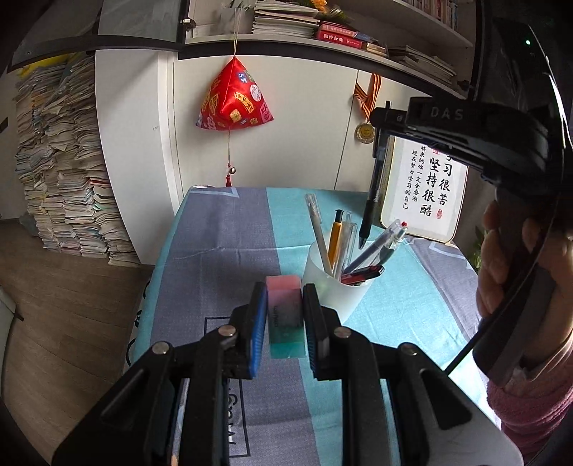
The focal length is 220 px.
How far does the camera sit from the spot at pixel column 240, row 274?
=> 28.9 centimetres
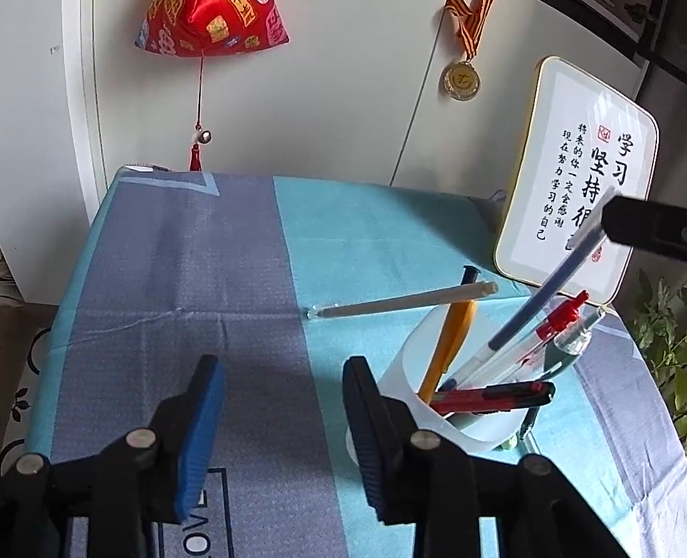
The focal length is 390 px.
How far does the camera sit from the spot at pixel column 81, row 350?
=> 20.8 centimetres
